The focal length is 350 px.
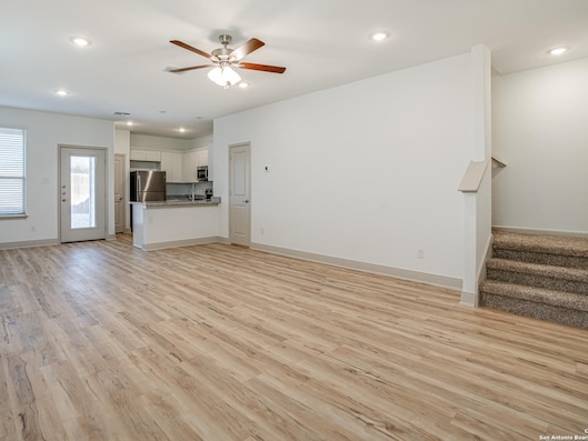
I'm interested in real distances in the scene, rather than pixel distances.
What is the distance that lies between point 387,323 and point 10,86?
6268 mm

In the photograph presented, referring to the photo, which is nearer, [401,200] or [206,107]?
[401,200]

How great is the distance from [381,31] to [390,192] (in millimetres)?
2042

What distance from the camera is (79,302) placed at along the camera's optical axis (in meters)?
3.46

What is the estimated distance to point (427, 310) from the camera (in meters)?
3.49

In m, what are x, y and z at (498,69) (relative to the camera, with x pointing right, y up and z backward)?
(2.65, 1.97, -4.69)

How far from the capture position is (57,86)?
5055mm

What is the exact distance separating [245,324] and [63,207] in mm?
6242

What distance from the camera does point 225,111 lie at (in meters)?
7.00

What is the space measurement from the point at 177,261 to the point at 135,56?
121 inches

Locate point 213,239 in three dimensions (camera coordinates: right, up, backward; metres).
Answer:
(-1.82, -0.43, -7.70)

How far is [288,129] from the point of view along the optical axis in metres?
6.13

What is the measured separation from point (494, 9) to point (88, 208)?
312 inches

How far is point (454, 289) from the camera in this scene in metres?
4.28

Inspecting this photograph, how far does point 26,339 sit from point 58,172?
5.65 meters

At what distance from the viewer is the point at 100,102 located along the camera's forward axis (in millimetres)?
6075

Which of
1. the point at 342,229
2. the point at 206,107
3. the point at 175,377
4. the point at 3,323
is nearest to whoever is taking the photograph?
the point at 175,377

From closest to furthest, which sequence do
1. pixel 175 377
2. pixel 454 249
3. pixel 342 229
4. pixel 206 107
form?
pixel 175 377, pixel 454 249, pixel 342 229, pixel 206 107

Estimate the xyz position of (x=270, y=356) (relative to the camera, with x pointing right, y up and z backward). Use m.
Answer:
(-0.17, -0.96, -2.45)

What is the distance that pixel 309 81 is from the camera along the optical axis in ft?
16.8

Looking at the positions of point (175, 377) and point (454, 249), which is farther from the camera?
point (454, 249)

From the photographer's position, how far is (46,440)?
153 cm
